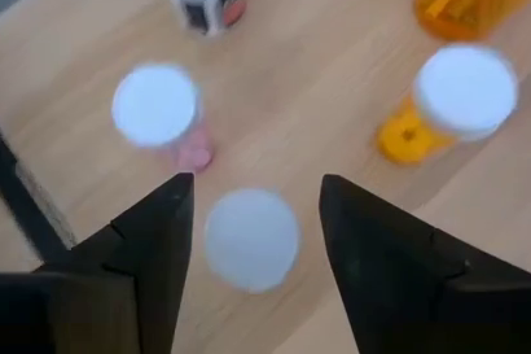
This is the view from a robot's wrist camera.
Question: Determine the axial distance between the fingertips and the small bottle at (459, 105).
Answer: about 17 mm

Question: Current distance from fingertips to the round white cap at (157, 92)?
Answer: about 48 mm

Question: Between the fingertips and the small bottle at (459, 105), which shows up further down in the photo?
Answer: the fingertips

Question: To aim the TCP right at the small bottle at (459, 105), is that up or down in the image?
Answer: up

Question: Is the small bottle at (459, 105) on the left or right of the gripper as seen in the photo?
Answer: right

